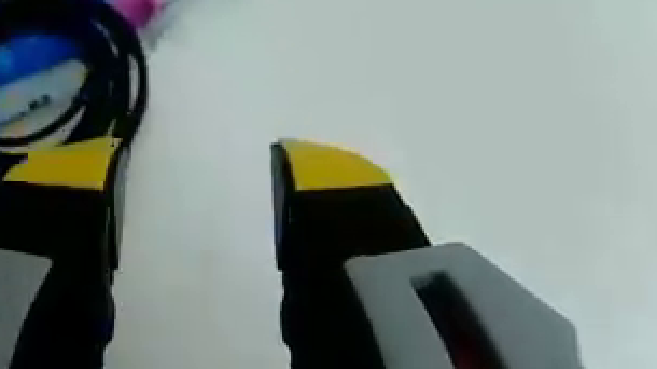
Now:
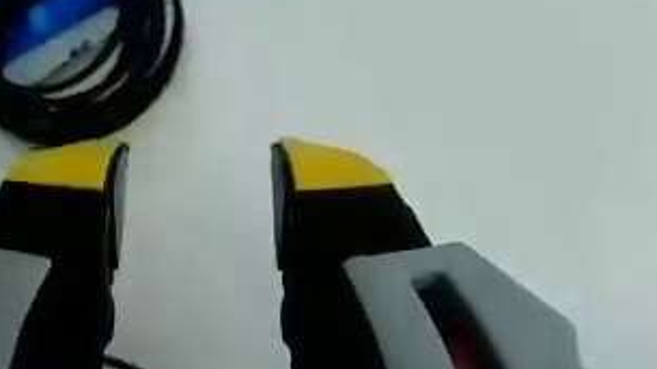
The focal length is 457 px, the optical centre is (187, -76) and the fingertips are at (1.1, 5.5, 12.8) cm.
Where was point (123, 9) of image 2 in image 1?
[91, 65]
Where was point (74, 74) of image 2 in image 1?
[30, 131]
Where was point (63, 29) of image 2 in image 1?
[28, 73]
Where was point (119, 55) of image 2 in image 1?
[81, 116]
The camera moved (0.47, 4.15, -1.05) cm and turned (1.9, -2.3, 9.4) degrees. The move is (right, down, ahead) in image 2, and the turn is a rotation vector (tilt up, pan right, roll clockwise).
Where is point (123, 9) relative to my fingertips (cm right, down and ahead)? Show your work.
In image 1: (91, 65)
Lens distortion: too large to triangulate
Depth by eye ≈ 20.5 cm
Right of the camera = (x - centre x) · depth / focal length = (123 - 187) · 20.5 / 457 = -2.9 cm
Down from the camera = (y - centre y) · depth / focal length = (9 - (-76)) · 20.5 / 457 = 3.8 cm
From the fingertips = (right, down, depth) - fingertips = (-2.9, 3.8, 20.5) - (1.1, 5.5, 12.8) = (-4.0, -1.7, 7.7) cm
Would the fingertips close on that exact spot? no
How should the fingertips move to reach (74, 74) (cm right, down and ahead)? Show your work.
In image 1: (30, 131)
Lens distortion: too large to triangulate
Depth by eye ≈ 19.9 cm
Right of the camera ≈ -5.3 cm
Down from the camera ≈ 6.9 cm
From the fingertips = (right, down, depth) - fingertips = (-5.3, 6.9, 19.9) - (1.1, 5.5, 12.8) = (-6.4, 1.4, 7.1) cm
Would the fingertips close on that exact spot? no
